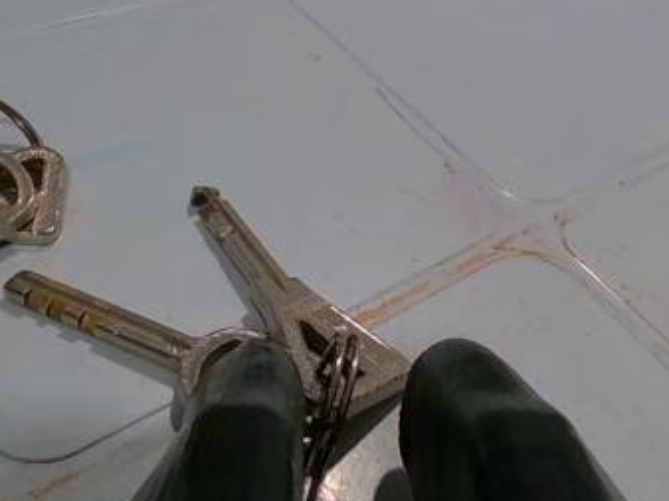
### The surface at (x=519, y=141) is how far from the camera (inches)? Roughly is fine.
~7 inches.

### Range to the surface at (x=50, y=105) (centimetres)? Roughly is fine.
~16 centimetres.

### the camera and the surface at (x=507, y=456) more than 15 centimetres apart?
No.

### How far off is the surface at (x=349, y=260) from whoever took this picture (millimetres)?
~141 millimetres.

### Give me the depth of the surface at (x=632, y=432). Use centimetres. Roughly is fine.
~13 centimetres.

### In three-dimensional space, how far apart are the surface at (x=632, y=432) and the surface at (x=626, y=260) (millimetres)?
~41 millimetres.

